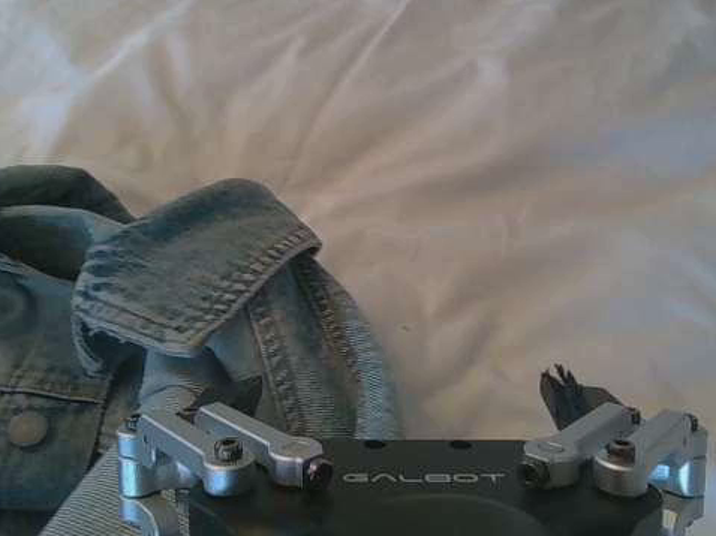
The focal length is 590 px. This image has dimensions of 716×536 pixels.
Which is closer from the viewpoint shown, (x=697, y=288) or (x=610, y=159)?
(x=697, y=288)

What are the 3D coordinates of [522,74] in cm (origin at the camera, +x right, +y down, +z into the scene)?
(13.1, -15.5, 46.0)

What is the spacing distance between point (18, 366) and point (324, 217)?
0.21 m

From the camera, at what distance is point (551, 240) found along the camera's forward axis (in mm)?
384

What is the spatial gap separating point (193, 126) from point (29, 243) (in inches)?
8.22

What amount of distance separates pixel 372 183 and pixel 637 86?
0.23m

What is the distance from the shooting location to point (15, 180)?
0.32m

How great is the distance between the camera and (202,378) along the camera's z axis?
24.1 centimetres

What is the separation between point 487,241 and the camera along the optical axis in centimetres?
39.0

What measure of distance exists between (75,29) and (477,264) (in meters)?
0.45

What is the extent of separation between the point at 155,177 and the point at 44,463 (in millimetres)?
230

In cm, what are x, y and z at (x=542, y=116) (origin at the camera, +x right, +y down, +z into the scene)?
(14.0, -11.5, 43.6)

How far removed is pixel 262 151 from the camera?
1.517 feet

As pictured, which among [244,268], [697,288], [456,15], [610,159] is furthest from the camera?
[456,15]

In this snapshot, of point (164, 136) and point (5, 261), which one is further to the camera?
point (164, 136)

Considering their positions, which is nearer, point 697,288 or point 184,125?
point 697,288

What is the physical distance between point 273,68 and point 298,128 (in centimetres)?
7.3

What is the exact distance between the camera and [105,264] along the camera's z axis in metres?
0.26

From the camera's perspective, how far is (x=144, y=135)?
472mm

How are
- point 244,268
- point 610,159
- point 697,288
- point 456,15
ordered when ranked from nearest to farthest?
point 244,268 → point 697,288 → point 610,159 → point 456,15

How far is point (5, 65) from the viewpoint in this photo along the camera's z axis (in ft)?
1.75

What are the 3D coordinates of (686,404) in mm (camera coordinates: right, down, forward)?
(178, 74, 312)

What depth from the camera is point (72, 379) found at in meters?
0.30
